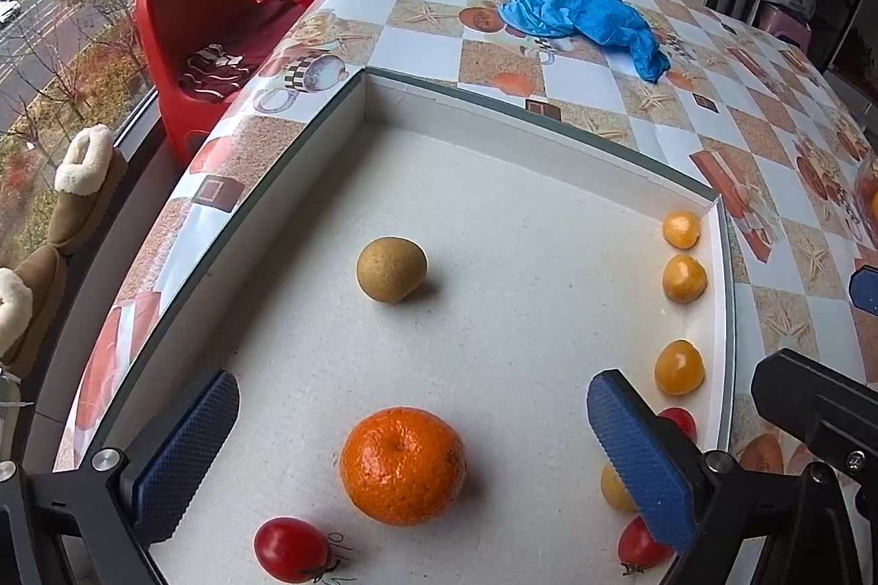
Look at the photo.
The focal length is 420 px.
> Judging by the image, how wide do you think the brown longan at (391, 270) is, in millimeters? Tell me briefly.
The brown longan at (391, 270) is approximately 28 mm in width.
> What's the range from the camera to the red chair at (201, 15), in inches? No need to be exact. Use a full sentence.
The red chair at (201, 15) lies at roughly 27 in from the camera.
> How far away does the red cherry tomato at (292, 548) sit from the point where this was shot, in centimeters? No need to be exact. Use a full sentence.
The distance from the camera to the red cherry tomato at (292, 548) is 10 cm.
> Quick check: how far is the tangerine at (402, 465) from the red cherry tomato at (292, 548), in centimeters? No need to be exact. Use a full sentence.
The distance from the tangerine at (402, 465) to the red cherry tomato at (292, 548) is 5 cm.
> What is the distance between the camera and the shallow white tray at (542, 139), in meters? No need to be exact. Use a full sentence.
From the lens, the shallow white tray at (542, 139) is about 0.21 m away.
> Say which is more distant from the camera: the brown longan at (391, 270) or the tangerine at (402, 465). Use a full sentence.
When the brown longan at (391, 270) and the tangerine at (402, 465) are compared by camera distance, the farther is the brown longan.
